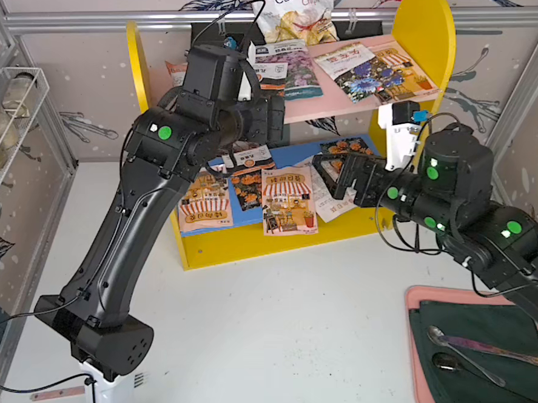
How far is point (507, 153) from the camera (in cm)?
121.2
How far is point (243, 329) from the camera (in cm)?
91.6
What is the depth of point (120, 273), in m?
0.46
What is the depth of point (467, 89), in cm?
114.5
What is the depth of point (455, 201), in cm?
50.1
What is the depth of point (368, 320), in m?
0.92
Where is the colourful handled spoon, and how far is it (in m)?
(436, 334), 0.892 m
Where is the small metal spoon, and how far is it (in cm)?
(497, 382), 83.8 cm
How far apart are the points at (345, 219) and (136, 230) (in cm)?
55.6
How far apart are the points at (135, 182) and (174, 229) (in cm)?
43.4
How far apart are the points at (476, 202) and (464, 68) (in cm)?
74.3
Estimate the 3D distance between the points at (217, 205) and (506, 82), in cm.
81.6
